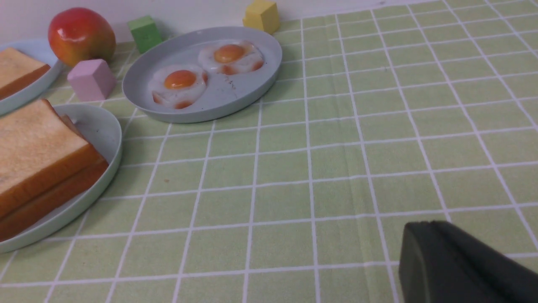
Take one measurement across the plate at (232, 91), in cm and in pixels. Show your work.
Actual size ≈ 18.1 cm
Opposite edges: (127, 98), (281, 51)
Apparent size = √((281 − 127)² + (98 − 51)²) = 161 px
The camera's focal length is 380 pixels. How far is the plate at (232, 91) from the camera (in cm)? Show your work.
Distance = focal length × actual size ÷ apparent size = 380 × 18.1 ÷ 161 = 42.7 cm
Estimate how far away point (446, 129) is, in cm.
33.1
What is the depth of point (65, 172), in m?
0.320
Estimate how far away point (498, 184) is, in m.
0.282
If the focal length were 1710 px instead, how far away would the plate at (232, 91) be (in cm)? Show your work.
Distance = focal length × actual size ÷ apparent size = 1710 × 18.1 ÷ 161 = 192.2 cm
